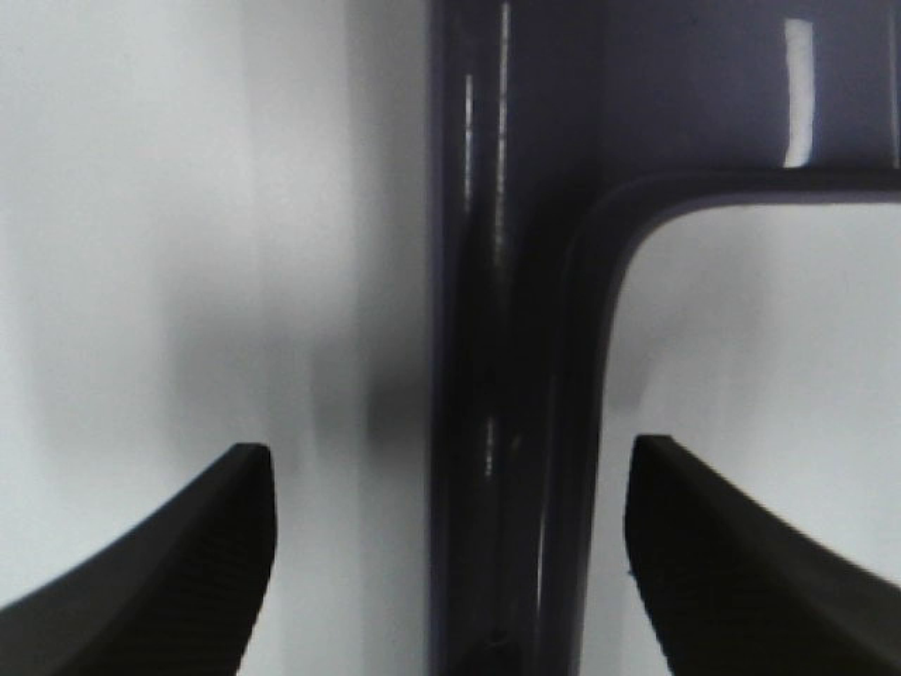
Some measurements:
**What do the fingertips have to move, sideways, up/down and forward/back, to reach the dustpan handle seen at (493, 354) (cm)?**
0.9 right; 1.6 up; 2.0 forward

